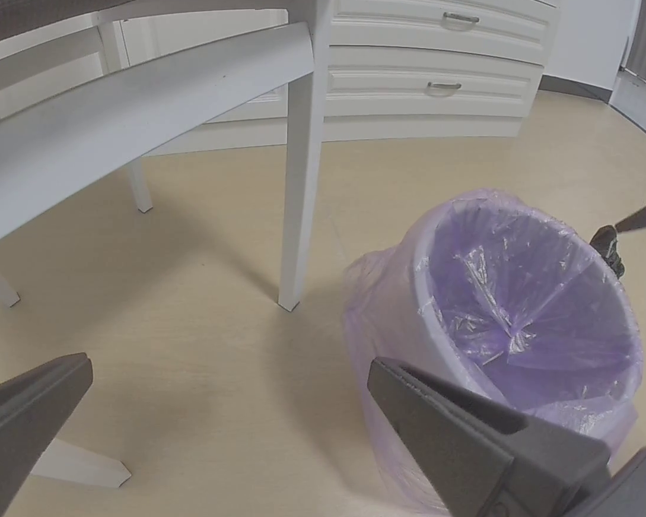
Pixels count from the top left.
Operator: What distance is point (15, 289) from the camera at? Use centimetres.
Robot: Approx. 37.9 centimetres
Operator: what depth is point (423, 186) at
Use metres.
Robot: Approx. 0.730 metres
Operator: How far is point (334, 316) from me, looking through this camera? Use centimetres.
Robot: Approx. 47.8 centimetres
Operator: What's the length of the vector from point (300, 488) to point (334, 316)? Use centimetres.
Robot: Approx. 23.9 centimetres
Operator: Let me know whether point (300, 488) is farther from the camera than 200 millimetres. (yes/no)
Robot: Yes
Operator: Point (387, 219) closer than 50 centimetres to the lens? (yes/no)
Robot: No
